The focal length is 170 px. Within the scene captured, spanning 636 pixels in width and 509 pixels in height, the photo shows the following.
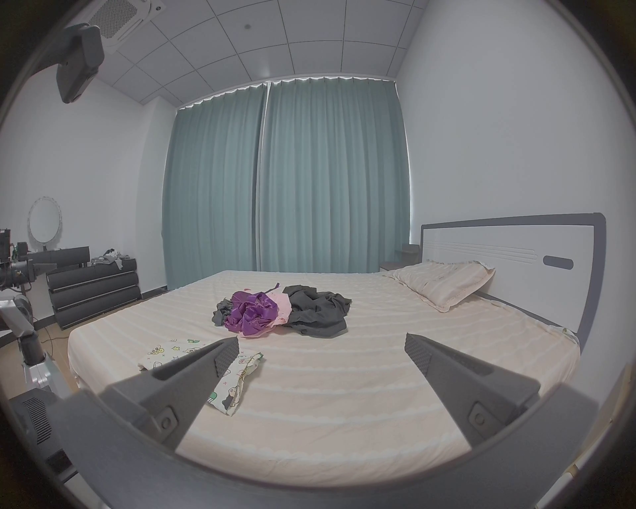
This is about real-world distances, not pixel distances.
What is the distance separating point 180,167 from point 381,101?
282.8 centimetres

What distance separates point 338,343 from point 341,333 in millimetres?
62

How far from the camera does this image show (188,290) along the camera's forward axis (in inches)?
38.06

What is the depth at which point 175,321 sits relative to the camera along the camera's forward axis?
0.560 metres

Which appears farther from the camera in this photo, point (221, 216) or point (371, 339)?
point (221, 216)

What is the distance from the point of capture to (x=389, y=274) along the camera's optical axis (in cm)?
137.9

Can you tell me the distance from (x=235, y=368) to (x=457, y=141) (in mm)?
1746

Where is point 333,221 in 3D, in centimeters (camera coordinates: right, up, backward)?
(16.5, 36.9, -184.2)

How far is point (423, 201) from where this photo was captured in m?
1.481

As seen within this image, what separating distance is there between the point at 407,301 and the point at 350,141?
177.9 cm

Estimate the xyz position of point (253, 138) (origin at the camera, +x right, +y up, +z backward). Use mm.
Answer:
(-776, 1419, -1757)

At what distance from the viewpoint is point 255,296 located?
2.123ft

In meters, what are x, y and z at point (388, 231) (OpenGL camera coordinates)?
(0.798, 0.272, -1.849)

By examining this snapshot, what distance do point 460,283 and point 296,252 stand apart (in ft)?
5.045

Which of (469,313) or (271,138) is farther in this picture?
(271,138)

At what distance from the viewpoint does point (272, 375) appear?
1.190 ft

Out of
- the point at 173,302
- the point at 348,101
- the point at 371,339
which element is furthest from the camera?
the point at 348,101

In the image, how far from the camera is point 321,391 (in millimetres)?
321

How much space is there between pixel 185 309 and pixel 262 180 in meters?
1.570

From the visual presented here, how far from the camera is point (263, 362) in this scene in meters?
0.414

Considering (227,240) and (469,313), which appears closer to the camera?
(469,313)

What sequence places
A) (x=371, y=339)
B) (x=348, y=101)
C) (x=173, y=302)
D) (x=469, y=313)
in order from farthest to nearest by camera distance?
(x=348, y=101), (x=173, y=302), (x=469, y=313), (x=371, y=339)

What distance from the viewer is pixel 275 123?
5.654ft
